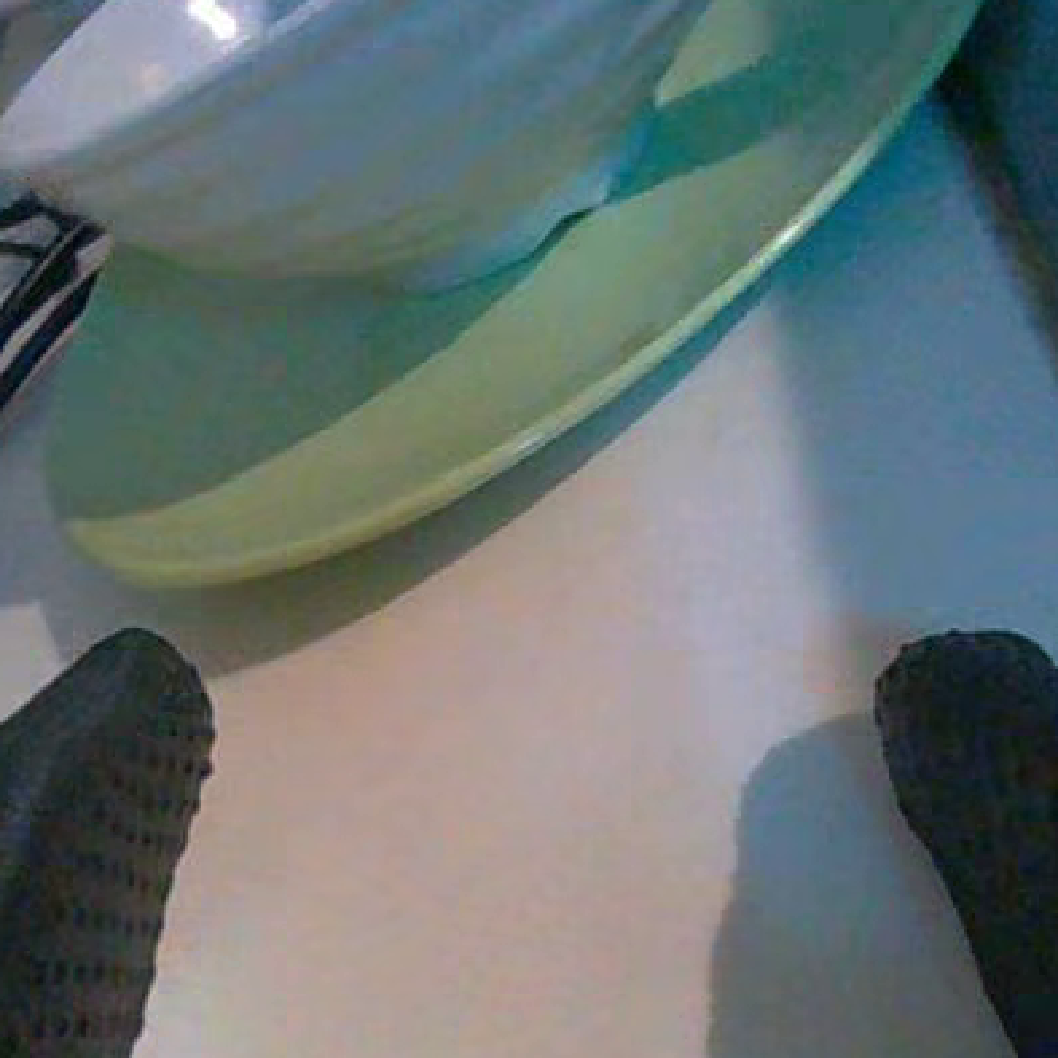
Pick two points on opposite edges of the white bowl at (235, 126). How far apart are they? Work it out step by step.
Real size ≈ 12.0 cm
Opposite edges: (1, 126), (643, 126)
Size in pixels = 643 − 1 = 642 px
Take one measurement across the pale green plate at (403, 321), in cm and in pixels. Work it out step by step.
Real size ≈ 17.7 cm
Opposite edges: (52, 486), (938, 72)
Size in pixels = √((938 − 52)² + (486 − 72)²) = 978 px
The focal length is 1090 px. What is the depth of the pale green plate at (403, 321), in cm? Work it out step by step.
Depth = focal length × real size ÷ size in pixels = 1090 × 17.7 ÷ 978 = 19.7 cm
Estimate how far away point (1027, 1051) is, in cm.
7.9
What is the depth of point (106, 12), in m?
0.24
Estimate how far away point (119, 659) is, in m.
0.09
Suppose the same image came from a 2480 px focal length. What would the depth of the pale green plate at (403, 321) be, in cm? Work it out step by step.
Depth = focal length × real size ÷ size in pixels = 2480 × 17.7 ÷ 978 = 44.9 cm
